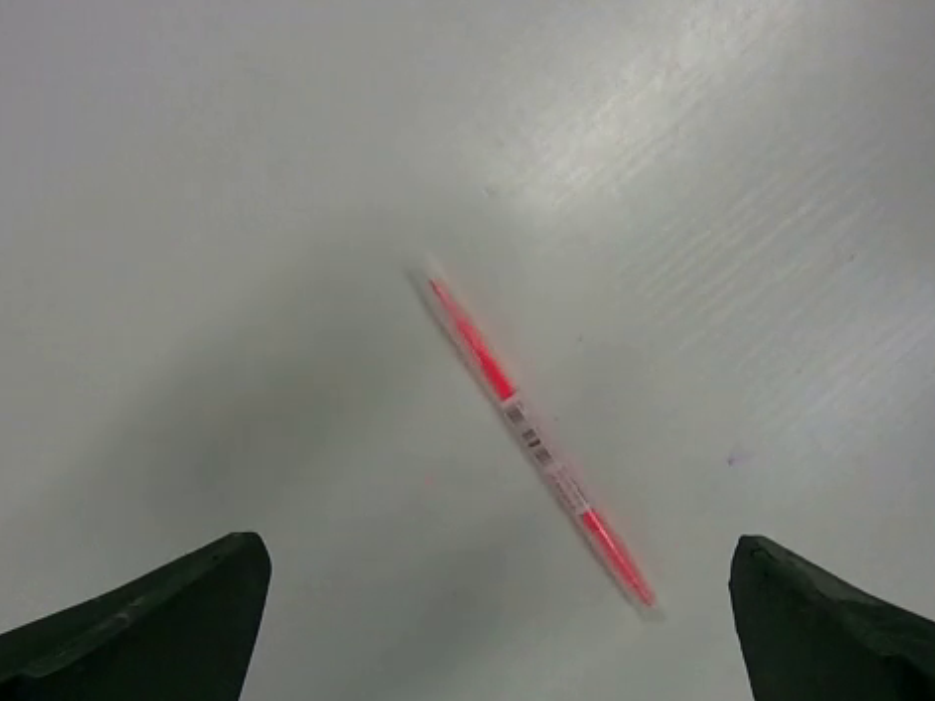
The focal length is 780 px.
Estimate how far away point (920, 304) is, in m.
0.258
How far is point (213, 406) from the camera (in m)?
0.251
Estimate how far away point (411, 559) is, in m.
0.271
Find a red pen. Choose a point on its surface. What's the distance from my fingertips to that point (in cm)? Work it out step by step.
Where the fingertips would meet: pixel (494, 549), depth ~ 14.9 cm
Red pen: pixel (477, 354), depth ~ 25.3 cm
Forward = object depth - fingertip depth = 25.3 - 14.9 = 10.4 cm
Right of the fingertips ~ -1.0 cm
Down from the fingertips ~ -5.2 cm
Distance = sqrt(forward**2 + right**2 + down**2) = sqrt(10.4**2 + (-1.0)**2 + (-5.2)**2) = 11.7 cm
